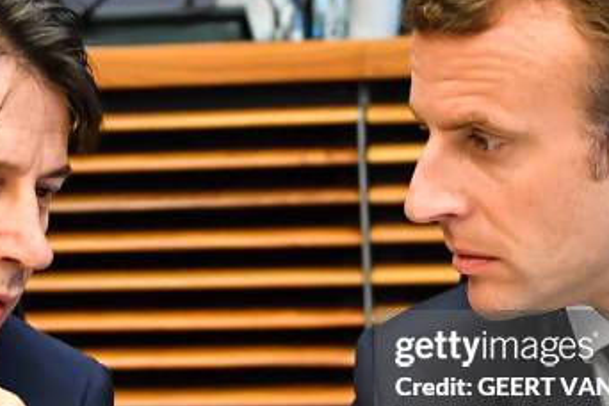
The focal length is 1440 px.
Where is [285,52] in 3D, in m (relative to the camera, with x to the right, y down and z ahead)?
(-0.03, -0.23, 2.24)

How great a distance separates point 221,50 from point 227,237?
0.29 m

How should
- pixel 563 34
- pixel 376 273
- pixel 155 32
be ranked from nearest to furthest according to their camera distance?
1. pixel 563 34
2. pixel 376 273
3. pixel 155 32

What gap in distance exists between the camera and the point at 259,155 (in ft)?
7.39

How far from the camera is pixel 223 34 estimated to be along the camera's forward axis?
2746mm

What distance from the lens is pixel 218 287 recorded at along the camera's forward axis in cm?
226

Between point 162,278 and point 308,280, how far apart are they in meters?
0.23

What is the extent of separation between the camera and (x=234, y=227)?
227 centimetres

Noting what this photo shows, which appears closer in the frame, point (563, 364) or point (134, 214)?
point (563, 364)

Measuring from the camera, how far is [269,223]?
7.46ft

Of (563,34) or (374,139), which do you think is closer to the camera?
(563,34)

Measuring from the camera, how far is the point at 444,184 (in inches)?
52.0

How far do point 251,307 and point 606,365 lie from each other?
100 cm

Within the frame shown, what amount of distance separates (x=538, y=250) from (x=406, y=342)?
0.18m

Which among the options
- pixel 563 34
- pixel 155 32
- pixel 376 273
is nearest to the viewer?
pixel 563 34

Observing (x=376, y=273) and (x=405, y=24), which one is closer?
(x=405, y=24)

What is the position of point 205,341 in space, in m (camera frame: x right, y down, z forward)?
(-0.16, 0.22, 2.28)

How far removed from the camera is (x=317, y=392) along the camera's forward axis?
2.24 meters

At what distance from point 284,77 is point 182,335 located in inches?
17.2

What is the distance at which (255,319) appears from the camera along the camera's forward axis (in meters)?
2.25

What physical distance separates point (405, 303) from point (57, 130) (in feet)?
2.99

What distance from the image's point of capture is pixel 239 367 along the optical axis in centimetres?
226

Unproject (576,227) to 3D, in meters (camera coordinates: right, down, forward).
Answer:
(0.25, 0.02, 1.33)
